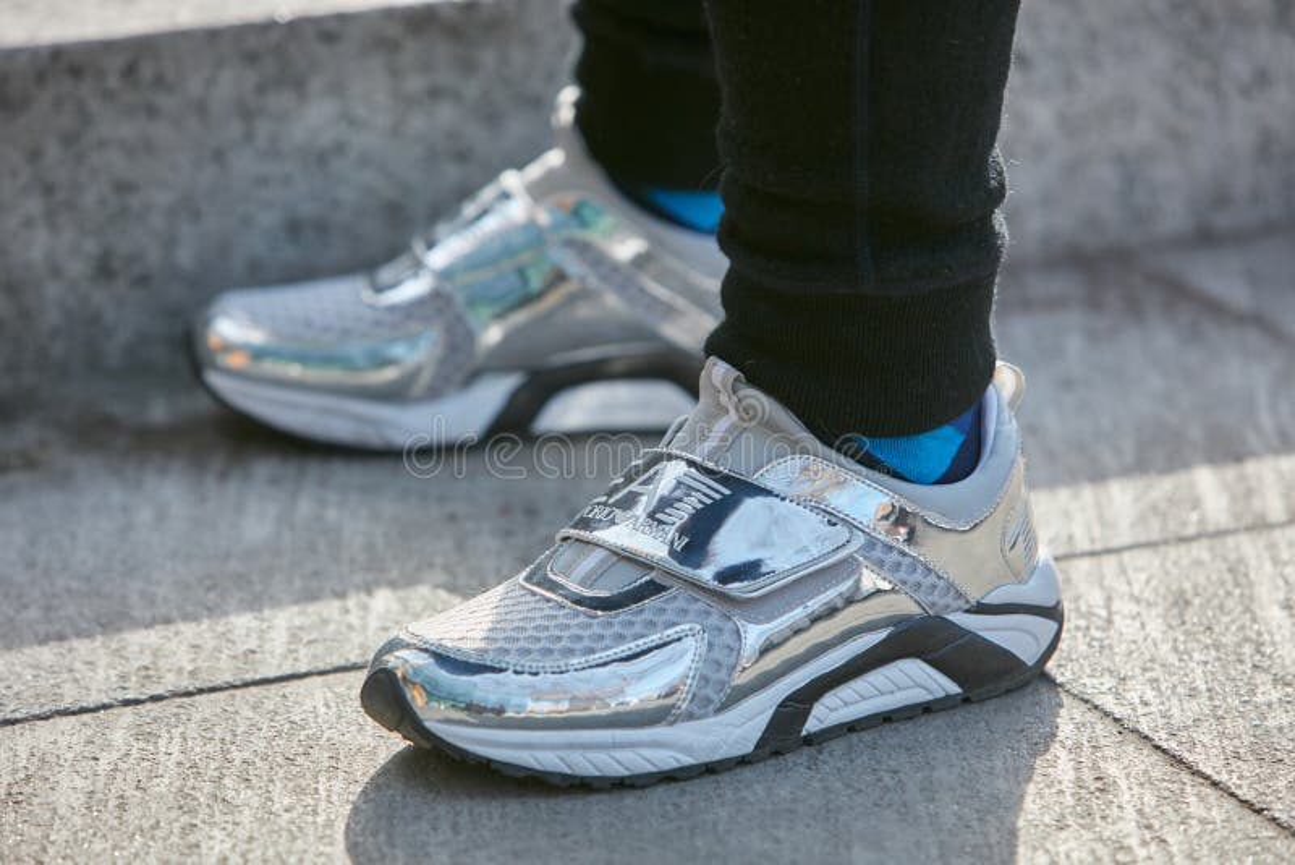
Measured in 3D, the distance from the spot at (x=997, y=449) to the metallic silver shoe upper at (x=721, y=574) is 13.5 cm.
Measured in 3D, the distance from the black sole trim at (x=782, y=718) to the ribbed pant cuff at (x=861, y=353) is 14.6 cm.
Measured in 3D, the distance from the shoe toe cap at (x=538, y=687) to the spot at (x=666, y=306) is 36.6 cm.
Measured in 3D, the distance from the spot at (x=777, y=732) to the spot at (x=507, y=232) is 40.2 cm.
